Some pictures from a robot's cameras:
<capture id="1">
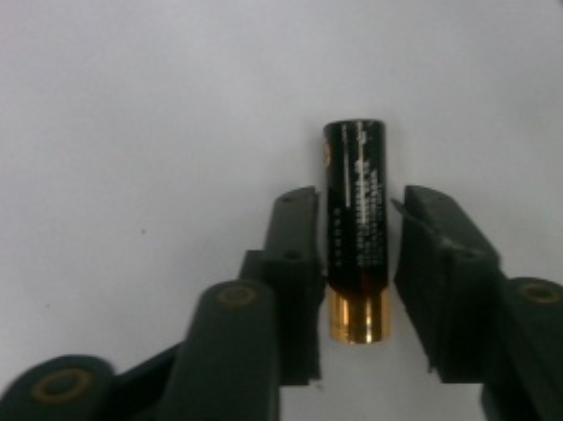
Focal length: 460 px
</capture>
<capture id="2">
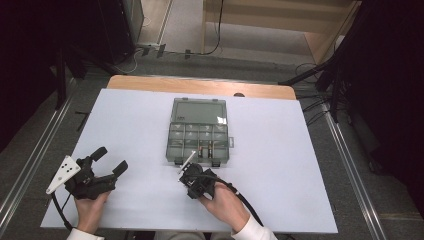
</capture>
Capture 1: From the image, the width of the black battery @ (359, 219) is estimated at 1.1 cm.
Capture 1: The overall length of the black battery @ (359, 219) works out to 4.8 cm.
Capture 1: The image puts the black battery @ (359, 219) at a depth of 8.7 cm.
